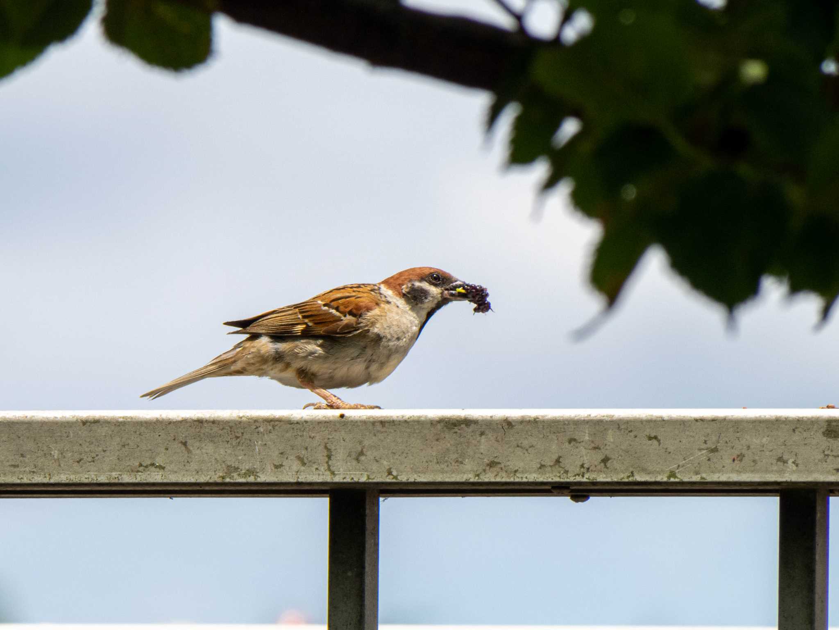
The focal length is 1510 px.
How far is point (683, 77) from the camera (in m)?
0.251
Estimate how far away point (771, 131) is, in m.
0.252
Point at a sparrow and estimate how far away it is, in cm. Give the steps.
Location: (336, 335)
Opposite edges: (143, 396), (485, 290)
Apparent size = √((485 − 143)² + (396 − 290)²) = 358 px
True size ≈ 13.7 cm
Distance from the camera = focal length × true size / apparent size = 1510 × 13.7 / 358 = 57.8 cm
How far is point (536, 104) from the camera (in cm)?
25.8
